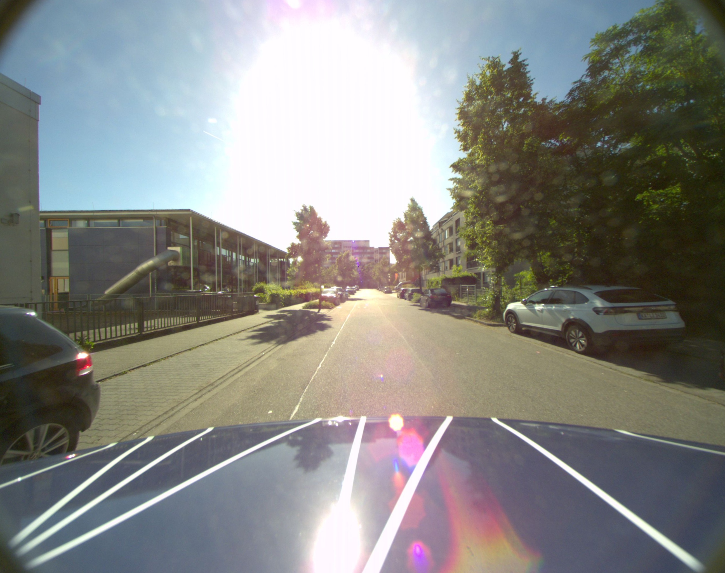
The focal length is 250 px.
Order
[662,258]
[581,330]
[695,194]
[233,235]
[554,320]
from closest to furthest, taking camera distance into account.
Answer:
[581,330] < [554,320] < [695,194] < [662,258] < [233,235]

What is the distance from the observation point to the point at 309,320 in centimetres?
1331

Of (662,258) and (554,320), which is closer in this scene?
(554,320)

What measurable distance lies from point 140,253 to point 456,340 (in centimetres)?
2202

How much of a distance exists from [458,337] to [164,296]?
16276 millimetres

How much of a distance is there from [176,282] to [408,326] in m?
19.7

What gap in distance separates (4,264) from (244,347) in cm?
835

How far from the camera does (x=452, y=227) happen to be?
4473cm

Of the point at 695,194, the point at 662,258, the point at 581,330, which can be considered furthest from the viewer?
the point at 662,258

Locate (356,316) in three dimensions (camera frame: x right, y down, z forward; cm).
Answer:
(-41, 154, 1435)

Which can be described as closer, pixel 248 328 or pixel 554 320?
pixel 554 320

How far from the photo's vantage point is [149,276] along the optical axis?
1836cm

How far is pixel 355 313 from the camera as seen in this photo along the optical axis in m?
16.3

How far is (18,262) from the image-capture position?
836 centimetres

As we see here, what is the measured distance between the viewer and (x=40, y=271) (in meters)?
8.94

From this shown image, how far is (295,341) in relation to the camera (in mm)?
8082

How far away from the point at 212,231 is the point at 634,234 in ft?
89.4

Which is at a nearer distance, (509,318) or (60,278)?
(509,318)

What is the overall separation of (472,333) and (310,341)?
19.1 feet

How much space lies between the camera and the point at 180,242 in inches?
882

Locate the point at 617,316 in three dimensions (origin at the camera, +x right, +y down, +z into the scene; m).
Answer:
(5.00, 0.54, 5.03)

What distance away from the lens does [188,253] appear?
19211 millimetres

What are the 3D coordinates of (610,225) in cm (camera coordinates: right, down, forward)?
(963, -250, 996)
